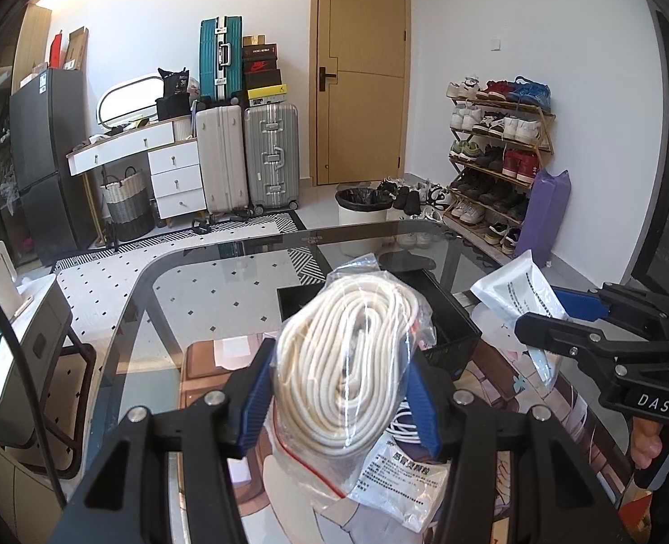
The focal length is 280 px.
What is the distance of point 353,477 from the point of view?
93 mm

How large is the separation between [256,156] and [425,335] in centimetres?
176.7

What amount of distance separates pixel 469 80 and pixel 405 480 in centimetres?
190.0

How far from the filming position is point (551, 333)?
0.369 feet

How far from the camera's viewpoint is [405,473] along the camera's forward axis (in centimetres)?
18.3

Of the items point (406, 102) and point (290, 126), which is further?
point (406, 102)

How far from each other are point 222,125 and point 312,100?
87.6cm

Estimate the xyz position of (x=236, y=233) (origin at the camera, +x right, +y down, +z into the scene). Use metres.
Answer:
(-0.598, -0.234, 1.602)

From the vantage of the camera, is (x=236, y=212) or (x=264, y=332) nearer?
(x=264, y=332)

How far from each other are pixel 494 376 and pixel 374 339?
0.828 feet

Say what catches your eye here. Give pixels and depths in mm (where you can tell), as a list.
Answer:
- black box [450,329]: 279 mm
- side cabinet [31,334]
- shoe rack [500,162]: 1303 mm
- glass table [198,297]

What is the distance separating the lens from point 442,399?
0.076m

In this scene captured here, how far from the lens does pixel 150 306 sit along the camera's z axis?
0.373m

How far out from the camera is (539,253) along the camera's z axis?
1.210 m

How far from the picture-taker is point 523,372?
266 mm

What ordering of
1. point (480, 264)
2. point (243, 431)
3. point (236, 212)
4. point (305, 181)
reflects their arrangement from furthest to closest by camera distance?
1. point (305, 181)
2. point (236, 212)
3. point (480, 264)
4. point (243, 431)

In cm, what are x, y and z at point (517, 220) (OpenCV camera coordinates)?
(100.3, -28.5, 126.3)

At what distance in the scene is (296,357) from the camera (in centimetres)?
10.6
